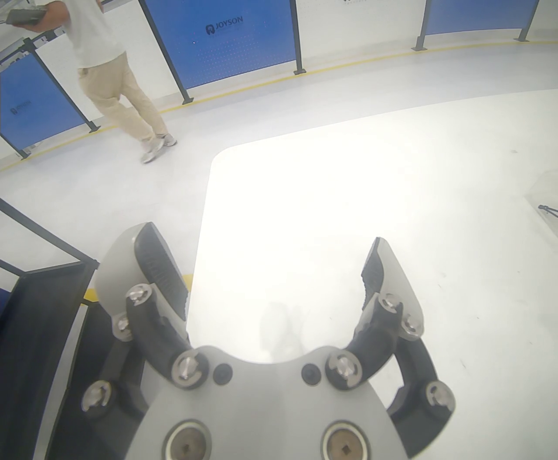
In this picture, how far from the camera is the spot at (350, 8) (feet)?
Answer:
Maybe 6.5 feet.
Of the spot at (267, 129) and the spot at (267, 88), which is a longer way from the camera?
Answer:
It would be the spot at (267, 88).
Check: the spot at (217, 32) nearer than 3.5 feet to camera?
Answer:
Nope
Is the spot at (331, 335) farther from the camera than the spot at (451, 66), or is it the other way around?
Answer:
The spot at (451, 66).
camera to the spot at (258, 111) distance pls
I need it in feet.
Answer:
About 6.9 feet from the camera.
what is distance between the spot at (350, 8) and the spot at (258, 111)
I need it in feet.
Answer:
Roughly 4.8 feet.
